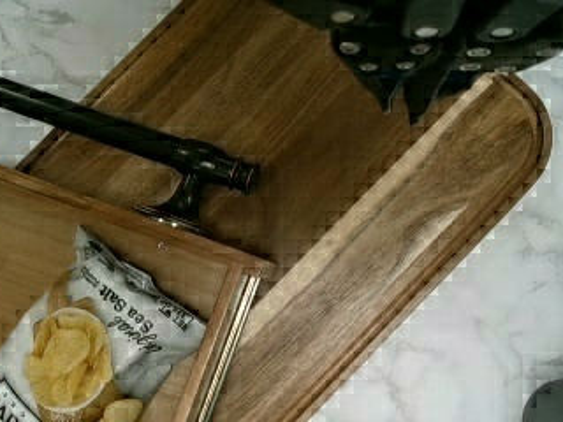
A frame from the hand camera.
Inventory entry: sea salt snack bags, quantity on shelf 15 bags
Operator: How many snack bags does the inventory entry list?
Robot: 15 bags
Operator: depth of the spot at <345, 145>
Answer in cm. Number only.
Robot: 43.3
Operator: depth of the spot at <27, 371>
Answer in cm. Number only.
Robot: 39.1
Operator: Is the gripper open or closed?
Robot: It looks closed or nearly closed.
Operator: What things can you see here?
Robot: A bag of sea salt chips, a wooden drawer or box with a dark bar handle, a larger wooden piece with a rounded corner, a marbled surface, and part of a black gripper.
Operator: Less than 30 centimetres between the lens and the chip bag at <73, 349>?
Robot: no
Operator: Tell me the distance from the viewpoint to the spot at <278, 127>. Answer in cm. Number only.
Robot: 44.1
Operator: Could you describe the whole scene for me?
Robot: A wooden drawer or box with a dark metal bar handle holds a silvery bag of sea salt chips at the lower left. Behind it is a larger brown wooden piece with a rounded corner, all over a white marbled surface. Black gripper fingers with metal fasteners reach in from the top.
